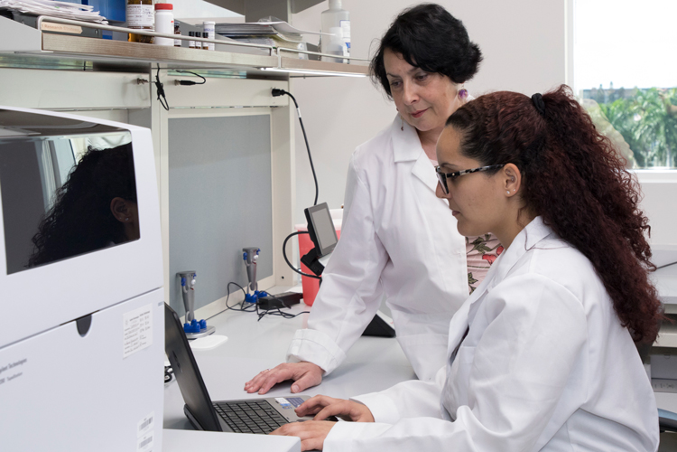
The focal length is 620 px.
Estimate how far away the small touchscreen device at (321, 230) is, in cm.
189.0
